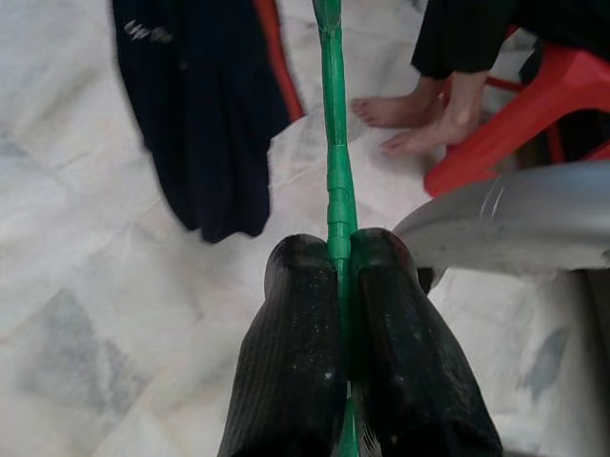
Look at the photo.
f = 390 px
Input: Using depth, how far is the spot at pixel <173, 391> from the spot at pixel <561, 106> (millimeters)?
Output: 898mm
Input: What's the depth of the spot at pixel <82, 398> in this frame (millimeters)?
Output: 666mm
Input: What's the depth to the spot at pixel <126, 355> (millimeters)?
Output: 705mm
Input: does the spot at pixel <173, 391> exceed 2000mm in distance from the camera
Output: nope
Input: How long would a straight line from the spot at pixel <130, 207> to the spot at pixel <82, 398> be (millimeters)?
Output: 368mm
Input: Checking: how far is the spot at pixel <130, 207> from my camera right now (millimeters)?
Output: 797mm
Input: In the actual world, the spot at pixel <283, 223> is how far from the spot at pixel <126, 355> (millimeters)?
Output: 411mm
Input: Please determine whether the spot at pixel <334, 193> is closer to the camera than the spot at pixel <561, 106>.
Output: yep
